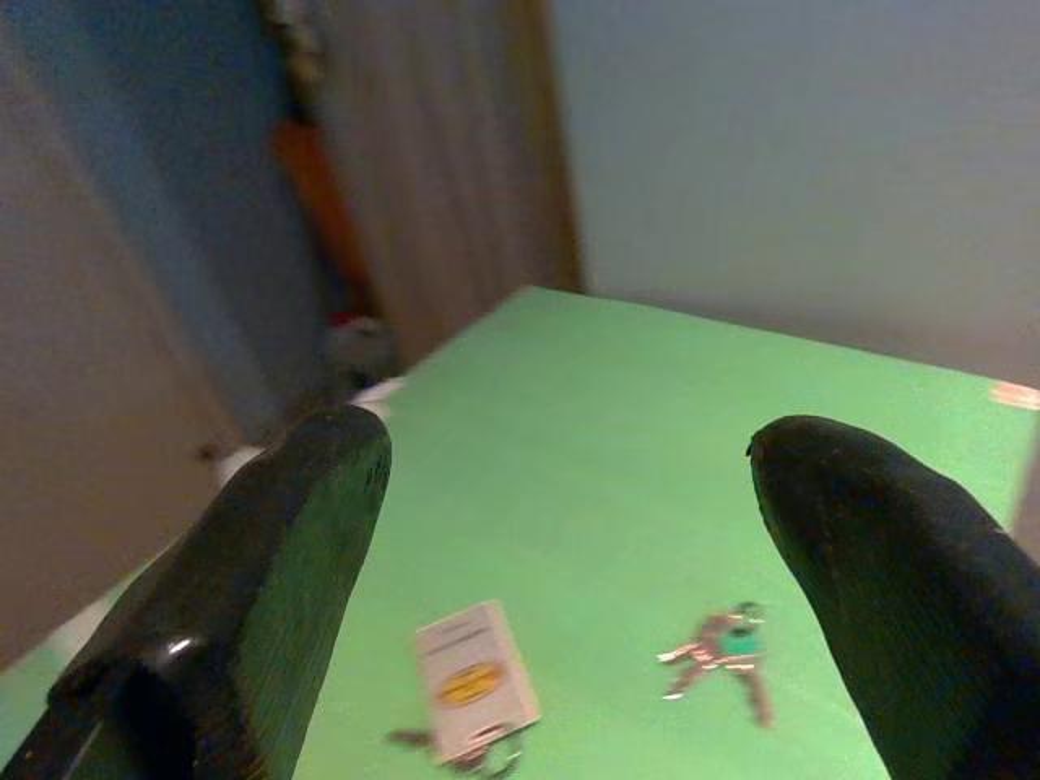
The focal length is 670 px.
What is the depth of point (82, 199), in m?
0.909
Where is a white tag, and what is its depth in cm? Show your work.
Location: (472, 667)
Edge pixels: (427, 697), (521, 660)
Size in the image = sqrt((521 - 427)^2 + (697 - 660)^2) = 101 px
Real size ≈ 5.2 cm
Distance = focal length * real size / size in the image = 670 * 5.2 / 101 = 34.5 cm
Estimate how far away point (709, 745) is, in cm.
29.7
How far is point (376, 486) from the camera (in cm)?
9.9
